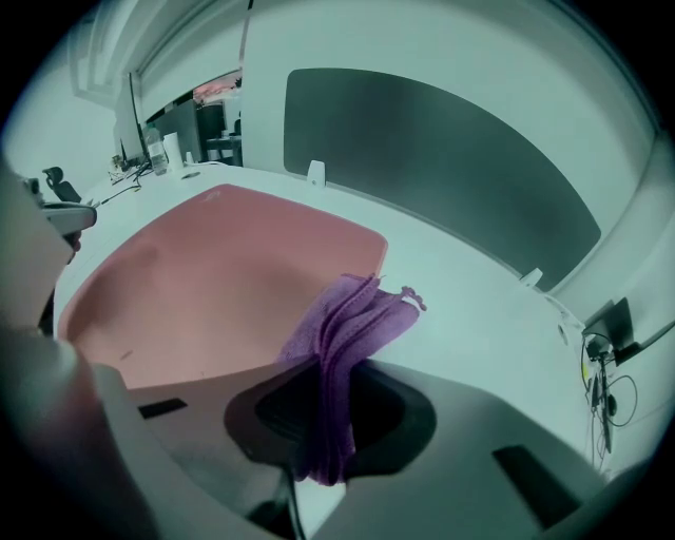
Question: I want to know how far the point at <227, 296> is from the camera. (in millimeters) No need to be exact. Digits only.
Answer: 134

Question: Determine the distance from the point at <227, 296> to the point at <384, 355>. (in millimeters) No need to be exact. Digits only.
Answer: 154

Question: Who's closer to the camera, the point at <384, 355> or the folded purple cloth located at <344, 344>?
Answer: folded purple cloth located at <344, 344>

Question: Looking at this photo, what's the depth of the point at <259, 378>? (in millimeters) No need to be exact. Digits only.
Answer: 65

